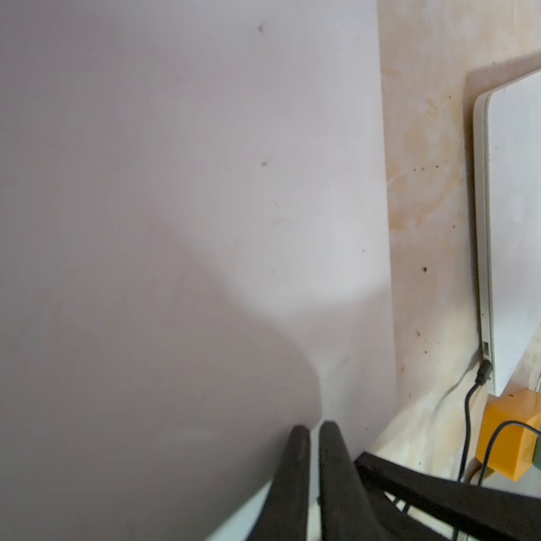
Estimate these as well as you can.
Right now, the white laptop seen at (533, 117) is 0.236 m from the gripper tips.
